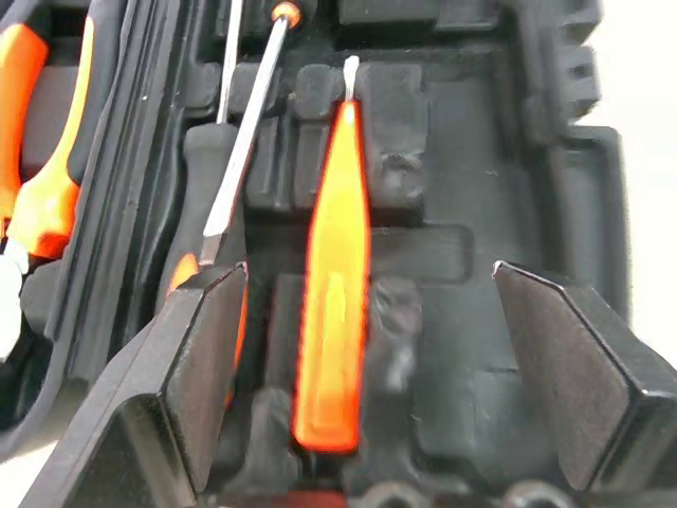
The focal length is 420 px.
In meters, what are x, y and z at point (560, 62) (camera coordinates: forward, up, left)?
(0.125, 0.059, -0.067)

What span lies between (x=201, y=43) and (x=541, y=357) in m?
0.150

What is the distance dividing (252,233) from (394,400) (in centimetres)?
6.5

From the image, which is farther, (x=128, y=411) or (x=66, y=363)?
(x=66, y=363)

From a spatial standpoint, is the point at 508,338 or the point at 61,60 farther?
the point at 61,60

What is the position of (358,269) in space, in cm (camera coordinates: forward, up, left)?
(11.5, -0.3, -0.5)

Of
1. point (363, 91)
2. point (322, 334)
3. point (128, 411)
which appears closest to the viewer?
point (128, 411)

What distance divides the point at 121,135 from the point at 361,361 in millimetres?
104

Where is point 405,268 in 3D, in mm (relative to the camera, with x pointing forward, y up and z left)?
(128, -3, -20)

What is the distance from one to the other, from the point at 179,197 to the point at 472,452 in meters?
0.112

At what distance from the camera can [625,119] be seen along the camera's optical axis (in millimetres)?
146

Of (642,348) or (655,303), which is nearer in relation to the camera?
(642,348)

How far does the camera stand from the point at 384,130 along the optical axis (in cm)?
13.0

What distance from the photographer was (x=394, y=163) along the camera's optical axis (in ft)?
0.418

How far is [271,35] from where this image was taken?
0.474ft

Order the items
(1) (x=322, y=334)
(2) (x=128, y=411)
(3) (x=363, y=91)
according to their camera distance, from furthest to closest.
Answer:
(3) (x=363, y=91) → (1) (x=322, y=334) → (2) (x=128, y=411)

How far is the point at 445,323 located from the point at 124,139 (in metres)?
0.116

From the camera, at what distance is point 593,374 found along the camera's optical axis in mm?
70

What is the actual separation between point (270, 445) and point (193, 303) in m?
0.041

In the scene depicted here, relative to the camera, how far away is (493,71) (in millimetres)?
143

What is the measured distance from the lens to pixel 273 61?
0.140 metres

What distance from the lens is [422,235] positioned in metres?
0.131

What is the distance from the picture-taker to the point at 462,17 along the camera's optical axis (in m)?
0.146
